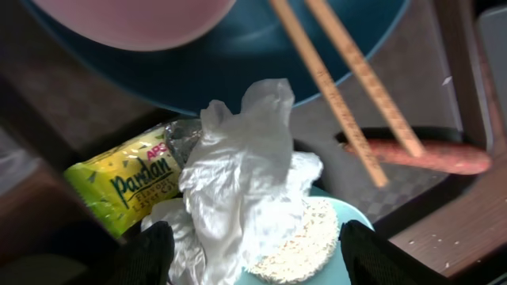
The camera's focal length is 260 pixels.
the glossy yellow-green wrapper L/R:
left
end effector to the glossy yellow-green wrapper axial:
8.0 centimeters
